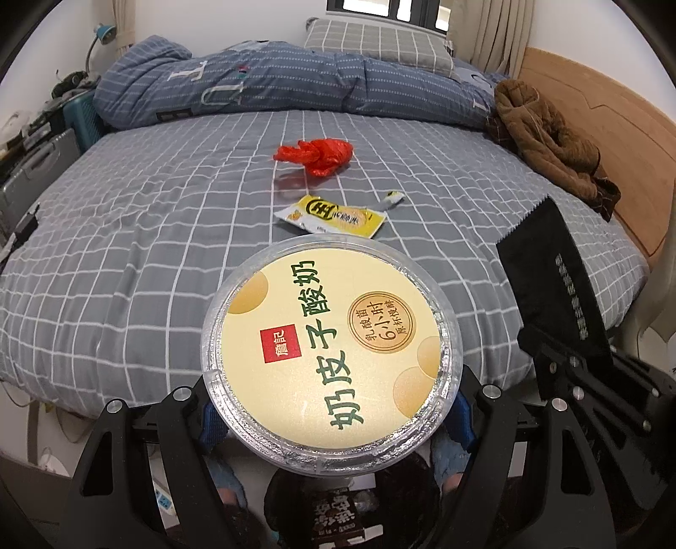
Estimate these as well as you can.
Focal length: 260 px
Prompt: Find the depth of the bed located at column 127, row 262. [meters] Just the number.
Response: 0.232

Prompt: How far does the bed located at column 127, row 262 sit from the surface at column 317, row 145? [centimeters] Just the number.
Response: 30.8

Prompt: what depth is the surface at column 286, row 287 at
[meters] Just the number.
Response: 0.089

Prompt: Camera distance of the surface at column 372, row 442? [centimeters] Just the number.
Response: 6.2

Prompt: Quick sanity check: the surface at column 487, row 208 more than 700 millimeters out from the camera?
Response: no

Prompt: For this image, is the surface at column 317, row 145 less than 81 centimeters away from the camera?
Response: yes

